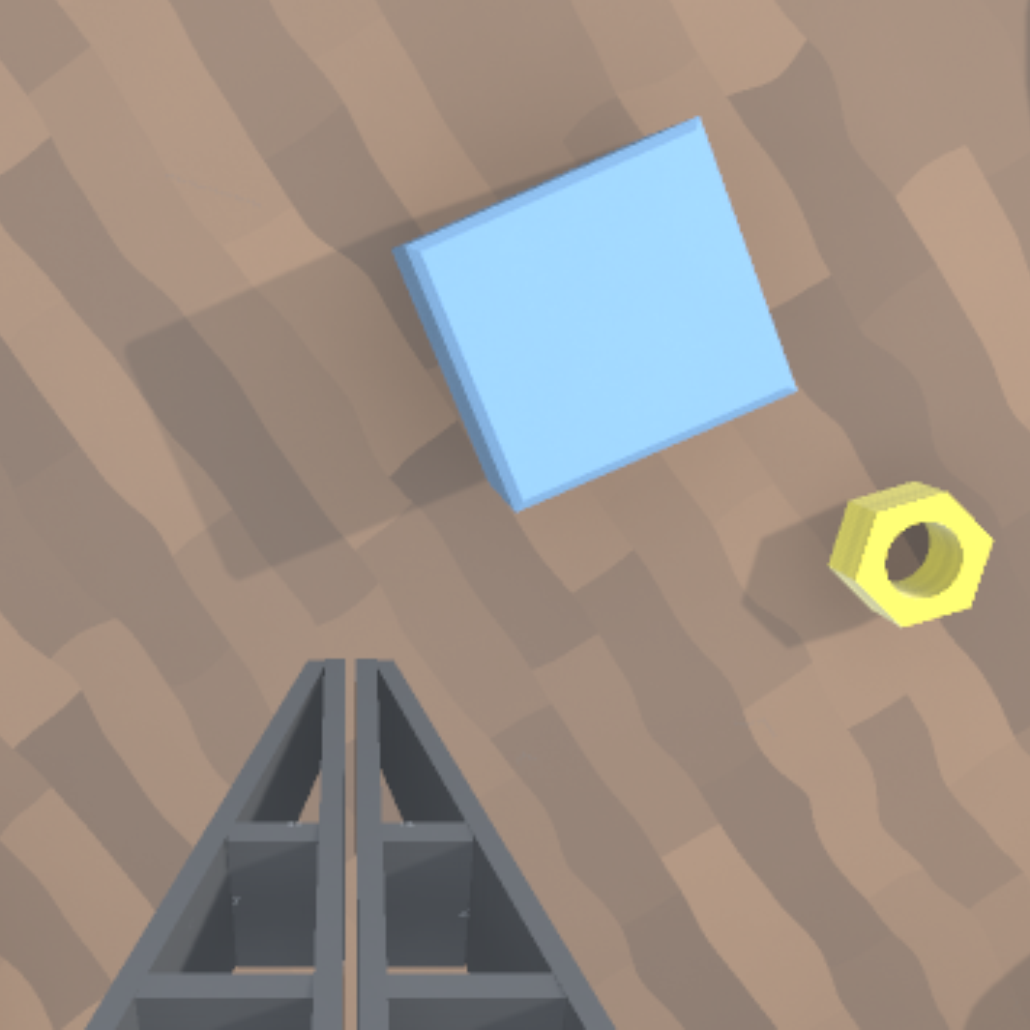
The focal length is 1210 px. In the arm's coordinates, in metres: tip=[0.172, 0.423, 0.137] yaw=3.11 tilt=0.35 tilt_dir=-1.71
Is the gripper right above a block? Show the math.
Block: pixel (596, 317)
Where the gripper would land: (331, 537)
Offset right in the picture ≈ 0.035 m
Offset up in the picture ≈ 0.036 m
Picture right, in the arm's axes = (cos(yaw), sin(yaw)) = (cos(3.11), sin(3.11)) = (-1.000, 0.032)
Picture up, in the arm's axes = (-sin(yaw), cos(yaw)) = (-0.032, -1.000)
Move = offset right × picture right + offset up × picture up = 0.035 × (-1.000, 0.032) + 0.036 × (-0.032, -1.000) = (-0.036, -0.035) m
Goal = tip + move = (0.172, 0.423) + (-0.036, -0.035) = (0.136, 0.388) m
Length of the move = √((-0.036)² + (-0.035)²) = 0.050 m
Lined up (within 0.02 m)? 0.050 ≥ 0.02, so no
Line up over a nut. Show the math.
Nut: pixel (938, 570)
Where the gripper would land: (331, 537)
Offset right in the picture ≈ 0.097 m
Offset up in the picture ≈ -0.005 m
Picture right, in the arm's axes = (cos(yaw), sin(yaw)) = (cos(3.11), sin(3.11)) = (-1.000, 0.032)
Picture up, in the arm's axes = (-sin(yaw), cos(yaw)) = (-0.032, -1.000)
Move = offset right × picture right + offset up × picture up = 0.097 × (-1.000, 0.032) + (-0.005) × (-0.032, -1.000) = (-0.097, 0.008) m
Goal = tip + move = (0.172, 0.423) + (-0.097, 0.008) = (0.075, 0.431) m
Length of the move = √((-0.097)² + 0.008²) = 0.097 m
Lined up before moving (within 0.02 m)? 0.097 ≥ 0.02, so no
